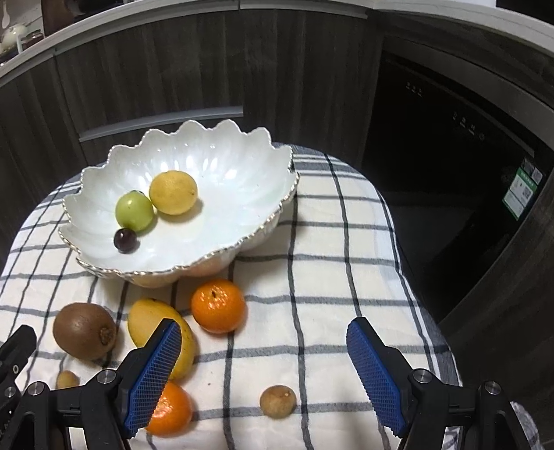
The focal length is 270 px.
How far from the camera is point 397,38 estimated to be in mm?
533

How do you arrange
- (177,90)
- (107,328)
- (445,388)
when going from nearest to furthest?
1. (445,388)
2. (107,328)
3. (177,90)

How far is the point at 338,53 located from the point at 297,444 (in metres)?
0.865

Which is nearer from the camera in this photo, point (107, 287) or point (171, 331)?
point (171, 331)

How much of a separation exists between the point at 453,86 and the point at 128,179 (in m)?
0.595

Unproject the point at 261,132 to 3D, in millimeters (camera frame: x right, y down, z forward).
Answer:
(-21, -129, 360)

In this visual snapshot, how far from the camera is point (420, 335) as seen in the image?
0.221 metres

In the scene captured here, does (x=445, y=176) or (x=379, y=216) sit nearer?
(x=379, y=216)

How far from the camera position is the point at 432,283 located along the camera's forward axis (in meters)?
0.539

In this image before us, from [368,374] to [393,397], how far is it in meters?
0.023

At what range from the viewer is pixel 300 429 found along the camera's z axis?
0.163 metres

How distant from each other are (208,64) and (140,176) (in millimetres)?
494

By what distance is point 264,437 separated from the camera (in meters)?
0.158

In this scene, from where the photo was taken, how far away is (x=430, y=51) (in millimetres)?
424

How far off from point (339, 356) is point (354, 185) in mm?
259

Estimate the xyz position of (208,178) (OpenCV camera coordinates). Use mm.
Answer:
(-98, -69, 381)

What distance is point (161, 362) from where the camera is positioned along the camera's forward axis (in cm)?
8.6

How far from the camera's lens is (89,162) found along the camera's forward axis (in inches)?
31.77

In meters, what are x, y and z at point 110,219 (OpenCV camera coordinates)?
(-0.220, -0.011, 0.310)

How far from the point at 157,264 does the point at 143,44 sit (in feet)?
2.283

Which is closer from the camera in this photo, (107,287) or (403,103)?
(107,287)

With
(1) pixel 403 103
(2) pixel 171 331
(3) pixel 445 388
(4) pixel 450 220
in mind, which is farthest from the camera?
(1) pixel 403 103

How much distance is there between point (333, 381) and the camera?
0.193 m
